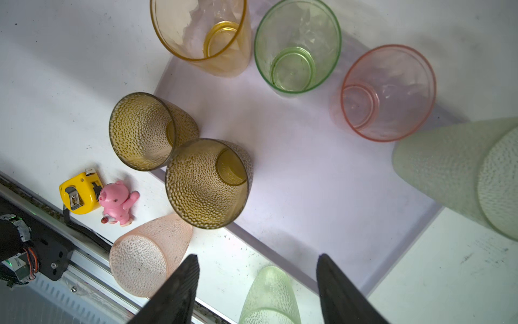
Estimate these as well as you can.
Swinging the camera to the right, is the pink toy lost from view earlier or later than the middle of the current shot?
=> earlier
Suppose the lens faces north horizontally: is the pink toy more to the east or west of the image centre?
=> west
